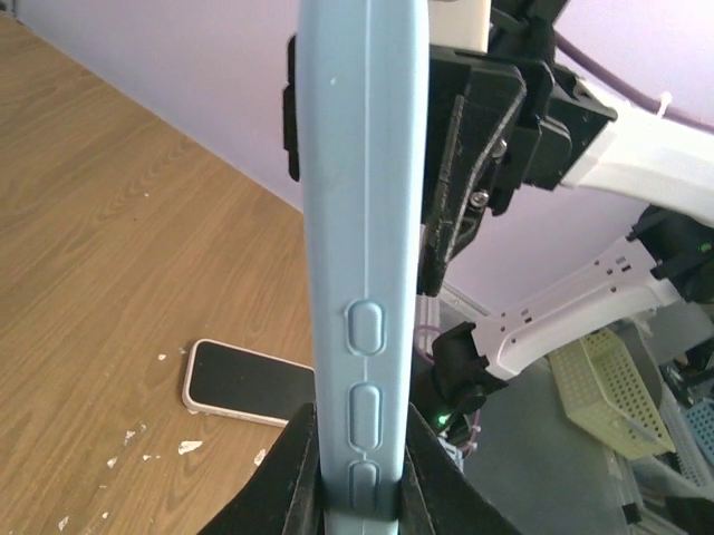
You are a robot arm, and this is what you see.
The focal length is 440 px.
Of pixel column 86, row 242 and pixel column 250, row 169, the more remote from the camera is pixel column 250, row 169.
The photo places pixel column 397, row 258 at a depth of 2.2 in.
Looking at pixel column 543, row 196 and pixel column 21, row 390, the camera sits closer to pixel column 21, row 390.
